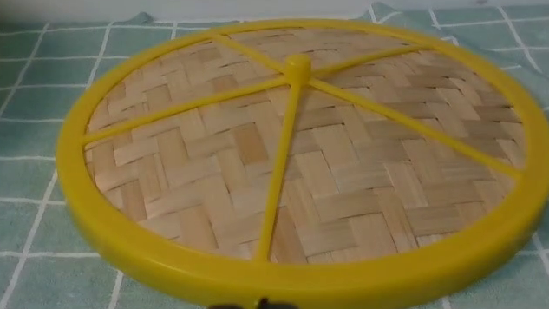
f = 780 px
**Compared with the spot at [379, 49], is the spot at [112, 149] closer to the camera?**
yes

**In this photo, does the spot at [468, 42] lie less than 30 cm from the point the shot was taken from?**
no

**I want to know how far the spot at [157, 287] is from the camera. [cm] A rough figure will do.**
34 cm

**In this image, which is closer: the spot at [447, 115] or the spot at [235, 37]?**
the spot at [447, 115]

**The spot at [244, 284] — depth in cm? A rough figure will do.**
32 cm

**Give the 3D distance separating the spot at [112, 149] and the spot at [447, 115]. [cm] A rough figure will do.**
17 cm

**Compute the norm of the vector from the spot at [468, 42] to the spot at [244, 284]. [cm] A rough figure will do.**
27 cm

**What is the true 3D distance from the spot at [235, 37] to the spot at [379, 49] in cm? A rough figure will do.**
9 cm

